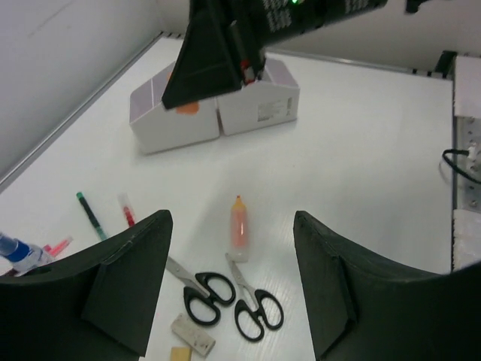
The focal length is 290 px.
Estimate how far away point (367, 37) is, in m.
0.67
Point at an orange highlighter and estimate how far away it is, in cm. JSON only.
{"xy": [239, 229], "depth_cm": 42.1}
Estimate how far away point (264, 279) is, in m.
0.38
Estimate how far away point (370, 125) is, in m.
0.53
